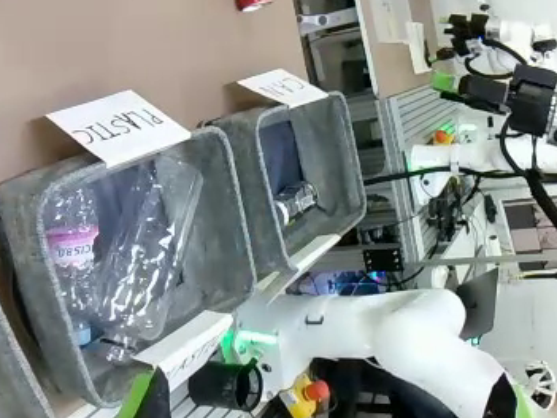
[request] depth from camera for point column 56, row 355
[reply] roughly 19.6 inches
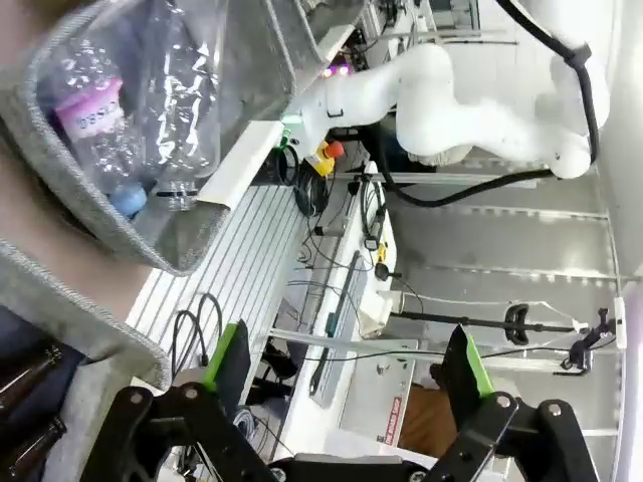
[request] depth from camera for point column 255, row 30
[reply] roughly 14.3 inches
